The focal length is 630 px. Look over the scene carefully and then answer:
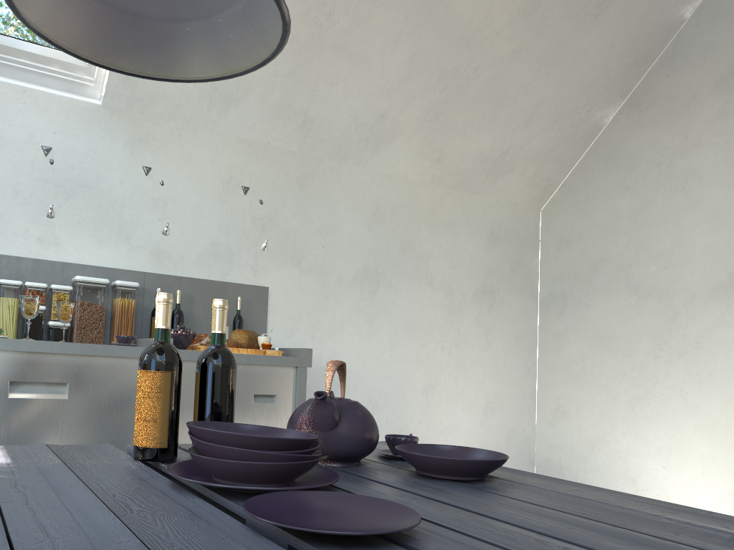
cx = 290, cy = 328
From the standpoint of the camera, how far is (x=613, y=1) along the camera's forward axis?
3856mm

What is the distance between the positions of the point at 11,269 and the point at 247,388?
132cm

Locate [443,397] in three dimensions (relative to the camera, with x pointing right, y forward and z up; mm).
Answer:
(1096, 4490, -492)

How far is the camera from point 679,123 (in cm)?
411

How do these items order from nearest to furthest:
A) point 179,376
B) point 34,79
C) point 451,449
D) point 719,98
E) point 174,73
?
point 174,73 → point 179,376 → point 451,449 → point 34,79 → point 719,98

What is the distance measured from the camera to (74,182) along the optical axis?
10.9 ft

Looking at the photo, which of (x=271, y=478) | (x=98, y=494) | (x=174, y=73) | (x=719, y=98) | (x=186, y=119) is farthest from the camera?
(x=719, y=98)

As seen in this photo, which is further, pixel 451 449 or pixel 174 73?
pixel 451 449

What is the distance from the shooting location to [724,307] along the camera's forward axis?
3.79 metres

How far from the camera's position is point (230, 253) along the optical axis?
374 centimetres

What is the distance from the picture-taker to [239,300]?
12.0 feet

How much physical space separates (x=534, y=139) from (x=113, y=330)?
324cm

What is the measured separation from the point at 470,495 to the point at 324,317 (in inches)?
117

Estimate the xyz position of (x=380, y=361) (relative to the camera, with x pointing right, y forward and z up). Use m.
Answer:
(0.62, 4.24, -0.22)

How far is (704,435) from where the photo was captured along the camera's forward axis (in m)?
3.84

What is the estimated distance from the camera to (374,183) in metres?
4.26

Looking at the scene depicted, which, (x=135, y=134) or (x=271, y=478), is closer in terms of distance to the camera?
(x=271, y=478)

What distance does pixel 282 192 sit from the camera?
392 cm

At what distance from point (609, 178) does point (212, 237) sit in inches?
116

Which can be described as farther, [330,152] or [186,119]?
[330,152]

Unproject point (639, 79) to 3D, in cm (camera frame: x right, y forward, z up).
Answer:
(245, 436, 173)

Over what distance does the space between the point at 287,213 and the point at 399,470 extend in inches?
110

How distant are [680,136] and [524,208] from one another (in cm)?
115
